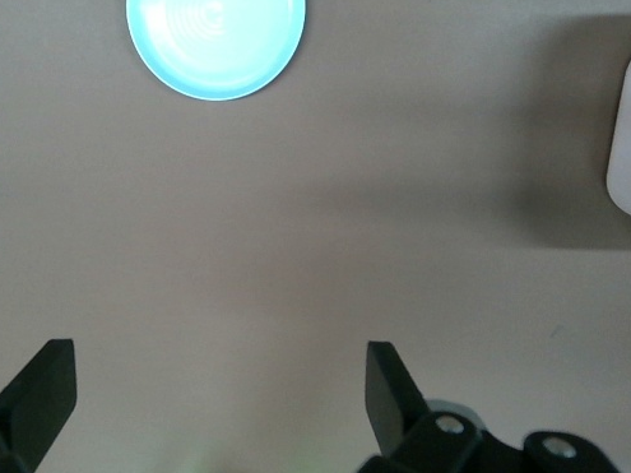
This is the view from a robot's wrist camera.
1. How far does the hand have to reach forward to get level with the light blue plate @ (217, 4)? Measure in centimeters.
37.7
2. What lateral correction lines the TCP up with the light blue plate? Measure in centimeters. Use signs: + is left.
+2.6
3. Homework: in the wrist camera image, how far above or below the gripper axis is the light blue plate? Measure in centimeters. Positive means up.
+21.8
